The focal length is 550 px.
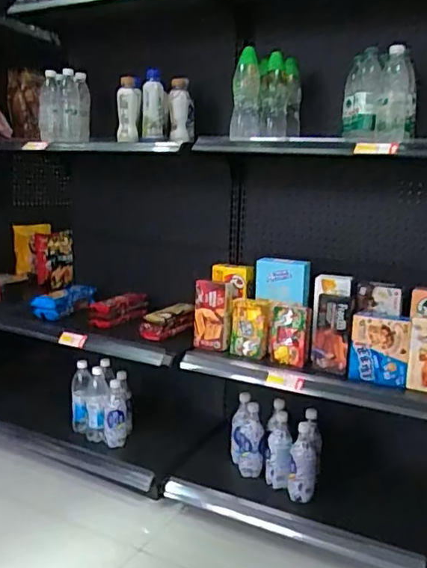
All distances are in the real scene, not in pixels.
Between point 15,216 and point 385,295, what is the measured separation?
1361 mm

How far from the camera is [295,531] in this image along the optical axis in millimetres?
1288

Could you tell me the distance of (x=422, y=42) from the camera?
1347 millimetres

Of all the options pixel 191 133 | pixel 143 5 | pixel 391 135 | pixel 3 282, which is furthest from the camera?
pixel 3 282

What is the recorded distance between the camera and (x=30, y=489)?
148.3cm

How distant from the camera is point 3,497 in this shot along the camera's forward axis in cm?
146.7

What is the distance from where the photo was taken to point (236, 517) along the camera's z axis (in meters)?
1.365

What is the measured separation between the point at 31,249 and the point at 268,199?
1063mm

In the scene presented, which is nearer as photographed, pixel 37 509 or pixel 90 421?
pixel 37 509

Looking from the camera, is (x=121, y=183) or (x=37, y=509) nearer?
(x=37, y=509)

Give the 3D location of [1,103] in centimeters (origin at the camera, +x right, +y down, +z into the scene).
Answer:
(-72.9, -62.2, 188.4)

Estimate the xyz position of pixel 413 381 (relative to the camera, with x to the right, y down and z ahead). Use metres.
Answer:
(0.454, 0.221, 1.251)

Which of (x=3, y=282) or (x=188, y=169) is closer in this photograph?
(x=188, y=169)

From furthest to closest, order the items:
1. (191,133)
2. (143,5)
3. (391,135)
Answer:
(191,133), (143,5), (391,135)

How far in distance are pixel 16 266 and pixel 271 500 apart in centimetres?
141.6

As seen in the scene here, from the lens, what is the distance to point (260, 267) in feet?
4.684

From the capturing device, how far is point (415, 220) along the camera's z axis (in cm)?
147.4

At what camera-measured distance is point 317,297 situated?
137.7 centimetres

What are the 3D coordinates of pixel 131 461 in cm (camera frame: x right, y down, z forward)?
(-23.2, 50.1, 157.1)

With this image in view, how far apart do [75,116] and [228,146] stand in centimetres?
48.6

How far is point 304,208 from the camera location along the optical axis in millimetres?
1544

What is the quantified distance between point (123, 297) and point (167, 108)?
60.4cm

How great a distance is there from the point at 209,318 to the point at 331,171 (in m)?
0.509
